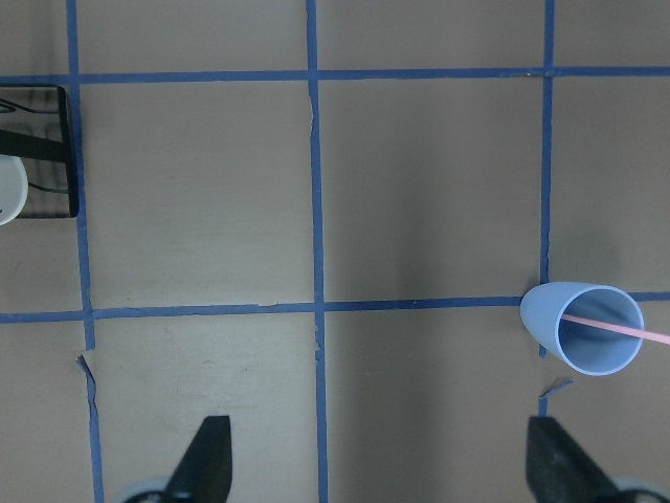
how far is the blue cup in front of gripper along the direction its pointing ~28.9 centimetres
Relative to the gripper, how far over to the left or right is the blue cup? Right: 23.1 centimetres
